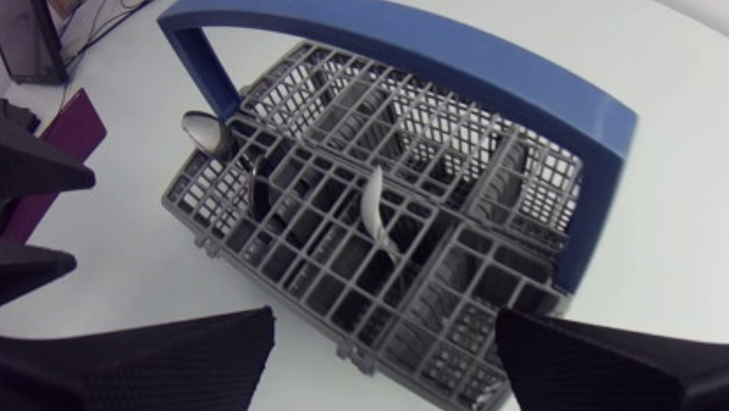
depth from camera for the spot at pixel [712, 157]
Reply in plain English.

263 millimeters.

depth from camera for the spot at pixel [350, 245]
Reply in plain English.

178 millimeters.

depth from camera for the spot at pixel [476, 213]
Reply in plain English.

169 millimeters.

